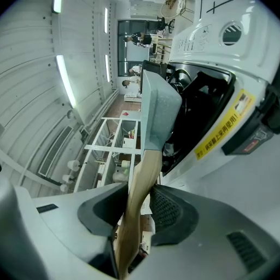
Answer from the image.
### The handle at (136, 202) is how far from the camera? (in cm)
approx. 8.4cm

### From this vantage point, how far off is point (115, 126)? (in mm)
approx. 2921mm

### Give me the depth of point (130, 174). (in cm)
approx. 121.3cm

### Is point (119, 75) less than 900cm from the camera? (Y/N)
Y

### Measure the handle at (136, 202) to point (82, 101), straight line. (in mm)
approx. 3233mm

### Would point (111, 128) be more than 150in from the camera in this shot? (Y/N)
N

